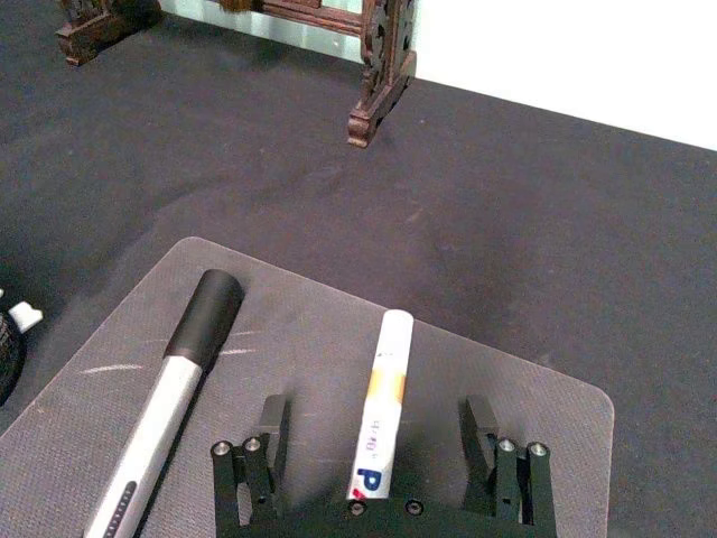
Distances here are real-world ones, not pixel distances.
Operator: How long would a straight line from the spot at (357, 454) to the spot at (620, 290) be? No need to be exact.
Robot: 158mm.
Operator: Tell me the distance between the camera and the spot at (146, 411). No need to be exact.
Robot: 168mm.
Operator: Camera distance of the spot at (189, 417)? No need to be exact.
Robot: 183mm.
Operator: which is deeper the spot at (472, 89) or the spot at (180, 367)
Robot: The spot at (472, 89).
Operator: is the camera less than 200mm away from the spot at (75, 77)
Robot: No.
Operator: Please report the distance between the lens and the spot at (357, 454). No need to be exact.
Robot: 161mm.
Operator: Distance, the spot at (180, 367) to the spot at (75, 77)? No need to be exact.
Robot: 290mm.
